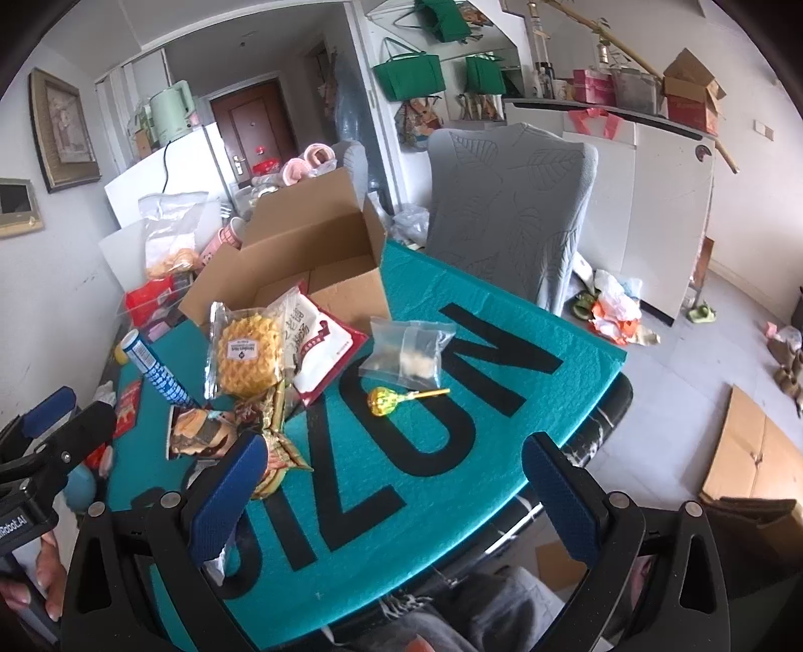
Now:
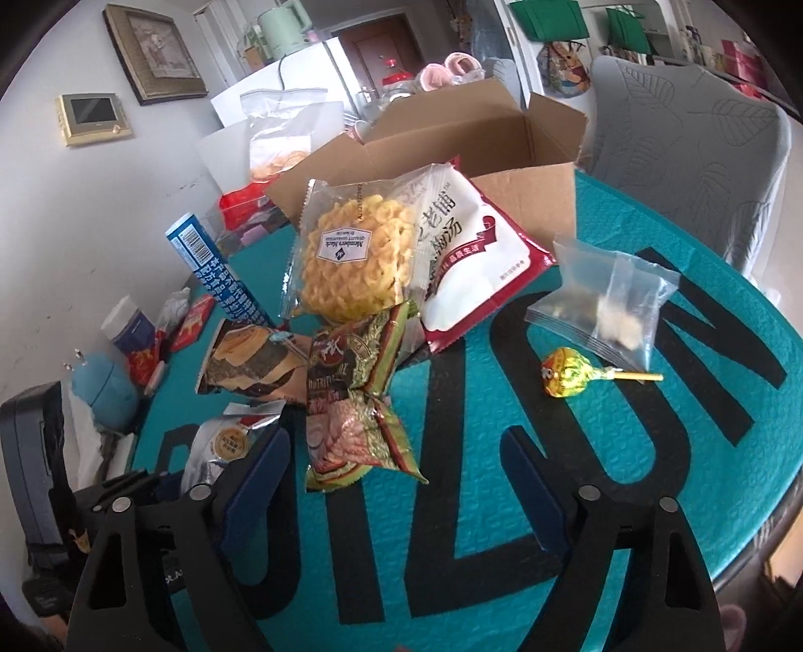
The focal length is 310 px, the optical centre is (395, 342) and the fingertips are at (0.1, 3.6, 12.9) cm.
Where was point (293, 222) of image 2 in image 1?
[201, 329]
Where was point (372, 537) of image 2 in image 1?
[296, 515]
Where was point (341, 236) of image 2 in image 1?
[240, 344]
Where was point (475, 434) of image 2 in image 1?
[338, 445]
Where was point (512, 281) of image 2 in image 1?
[344, 354]
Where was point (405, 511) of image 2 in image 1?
[310, 495]
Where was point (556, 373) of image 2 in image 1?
[374, 402]
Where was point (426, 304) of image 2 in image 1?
[296, 377]
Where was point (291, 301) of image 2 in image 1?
[213, 387]
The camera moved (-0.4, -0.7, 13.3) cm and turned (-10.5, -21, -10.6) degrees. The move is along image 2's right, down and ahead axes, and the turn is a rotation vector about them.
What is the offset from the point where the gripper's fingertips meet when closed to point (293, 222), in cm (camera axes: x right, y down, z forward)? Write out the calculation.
Match in image 1: (201, 329)
Lens distortion: too large to triangulate
Depth by eye ≈ 25.1 cm
Right of the camera ≈ -9.1 cm
Down from the camera ≈ -10.7 cm
From the fingertips = (right, down, depth) - fingertips = (-9.1, -10.7, 25.1) - (0.1, 3.6, 12.9) = (-9.2, -14.3, 12.2) cm
Between the fingers? no
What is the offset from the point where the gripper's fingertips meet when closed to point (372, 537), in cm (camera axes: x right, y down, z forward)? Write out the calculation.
Match in image 1: (296, 515)
Lens distortion: large, but it mostly cancels out here
Without the rotation = (296, 515) rotated by (10.5, 21, 10.6) degrees = (394, 431)
Shift in y = 431 - 537 = -106 px
Pixels from centre = 431 - 342 = 89 px
Depth = (focal length * move down - pixels from centre * move ahead) / shift = (310 * (-0.7) - 89 * 13.3) / (-106) = (-217 - 1183.7) / (-106) = -1400.7 / (-106) = 13.2 cm
Right of the camera ≈ -1.1 cm
Down from the camera ≈ 9.7 cm
From the fingertips = (right, down, depth) - fingertips = (-1.1, 9.7, 13.2) - (0.1, 3.6, 12.9) = (-1.2, 6.1, 0.3) cm
Between the fingers? no
